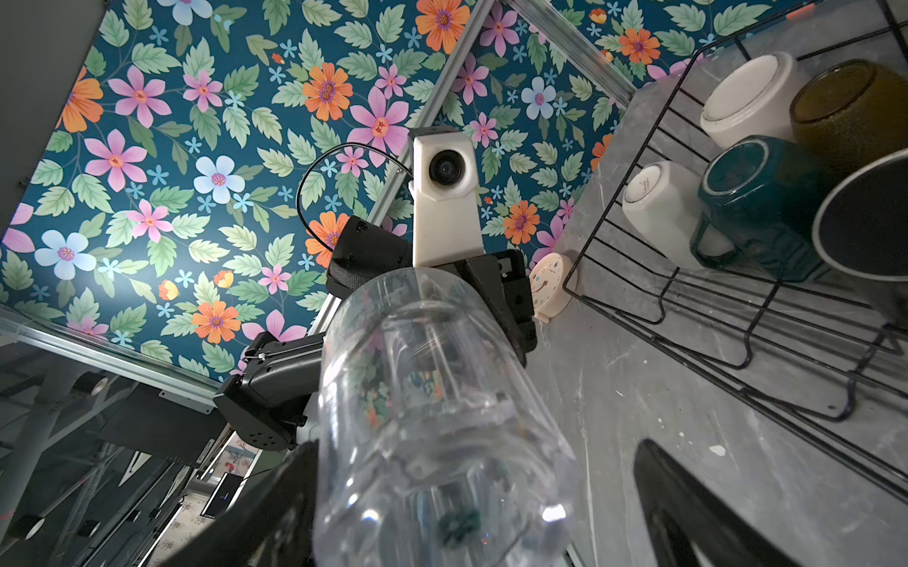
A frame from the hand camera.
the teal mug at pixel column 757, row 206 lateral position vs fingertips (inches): right 8.4
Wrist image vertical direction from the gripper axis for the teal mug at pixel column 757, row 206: up
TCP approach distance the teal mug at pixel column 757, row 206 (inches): 6.7
